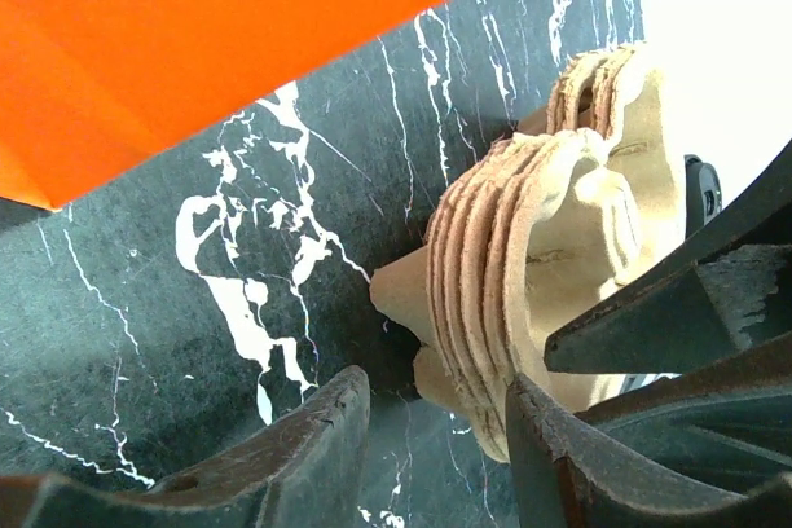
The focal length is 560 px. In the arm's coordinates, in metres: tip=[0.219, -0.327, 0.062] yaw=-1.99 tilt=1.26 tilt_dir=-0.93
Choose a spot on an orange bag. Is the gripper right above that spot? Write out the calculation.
Orange bag: at (60, 87)
Where the gripper would land: (306, 380)
Error right in the image ≈ -0.093 m
Error up in the image ≈ 0.043 m
Image right, in the arm's axes = (cos(yaw), sin(yaw)) = (cos(-1.99), sin(-1.99)) = (-0.407, -0.913)
Image up, in the arm's axes = (-sin(yaw), cos(yaw)) = (0.913, -0.407)
Move = error right × image right + error up × image up = -0.093 × (-0.407, -0.913) + 0.043 × (0.913, -0.407) = (0.077, 0.067) m
Goal = tip + move = (0.219, -0.327) + (0.077, 0.067) = (0.296, -0.260) m
Length of the move = √(0.077² + 0.067²) = 0.102 m
Lined up (within 0.02 m)? 0.102 ≥ 0.02, so no
